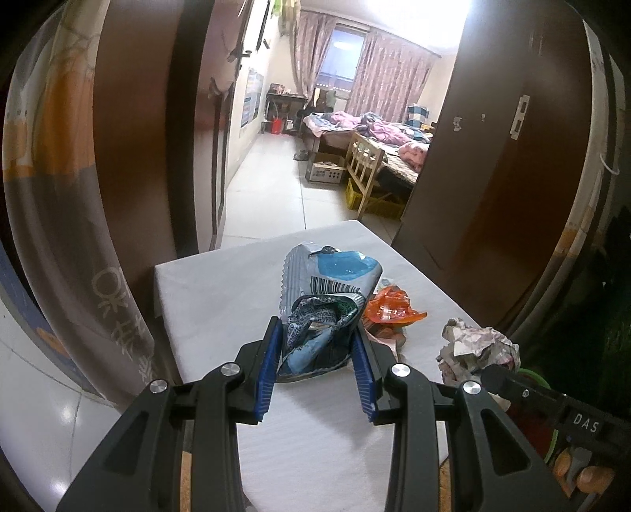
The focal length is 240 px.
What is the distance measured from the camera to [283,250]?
526 millimetres

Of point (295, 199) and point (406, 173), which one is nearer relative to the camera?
point (406, 173)

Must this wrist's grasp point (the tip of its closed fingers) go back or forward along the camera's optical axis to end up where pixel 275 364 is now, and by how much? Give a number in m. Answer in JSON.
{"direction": "back", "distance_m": 0.035}

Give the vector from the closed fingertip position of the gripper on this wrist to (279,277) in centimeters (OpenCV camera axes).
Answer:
(-6.9, -1.1, 32.7)

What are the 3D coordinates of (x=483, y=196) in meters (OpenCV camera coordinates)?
(0.574, -0.236, 0.660)

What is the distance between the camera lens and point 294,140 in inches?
133.80

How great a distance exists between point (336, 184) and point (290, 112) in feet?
8.17

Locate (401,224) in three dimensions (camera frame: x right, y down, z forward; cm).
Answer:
(46.7, -22.2, 125.0)

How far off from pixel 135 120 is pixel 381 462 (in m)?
0.59

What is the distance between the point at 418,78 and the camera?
3.23m

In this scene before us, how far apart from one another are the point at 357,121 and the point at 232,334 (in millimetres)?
2705

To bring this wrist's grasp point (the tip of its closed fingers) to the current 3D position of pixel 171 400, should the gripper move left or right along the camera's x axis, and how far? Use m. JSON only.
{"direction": "left", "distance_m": 0.047}

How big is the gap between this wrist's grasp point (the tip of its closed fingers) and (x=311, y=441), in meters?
0.22

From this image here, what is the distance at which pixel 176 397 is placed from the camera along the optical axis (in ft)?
0.21

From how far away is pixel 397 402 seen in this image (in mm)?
65

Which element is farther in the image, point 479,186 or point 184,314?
point 479,186

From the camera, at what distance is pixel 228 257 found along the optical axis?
0.47 meters

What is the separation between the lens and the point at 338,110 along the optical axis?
3704 millimetres

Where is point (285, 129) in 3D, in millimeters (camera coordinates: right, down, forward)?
(-518, -2316, 3640)

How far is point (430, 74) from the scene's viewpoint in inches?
124.43

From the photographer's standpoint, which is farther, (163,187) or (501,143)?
(501,143)

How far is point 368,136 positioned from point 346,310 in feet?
8.12

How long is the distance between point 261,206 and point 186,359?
56.35 inches

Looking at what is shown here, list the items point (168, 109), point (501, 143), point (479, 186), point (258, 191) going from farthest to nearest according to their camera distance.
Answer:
point (258, 191)
point (479, 186)
point (501, 143)
point (168, 109)

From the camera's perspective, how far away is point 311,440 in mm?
243

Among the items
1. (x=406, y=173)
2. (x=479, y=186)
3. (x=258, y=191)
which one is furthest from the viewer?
(x=258, y=191)

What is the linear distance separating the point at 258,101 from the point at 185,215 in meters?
2.85
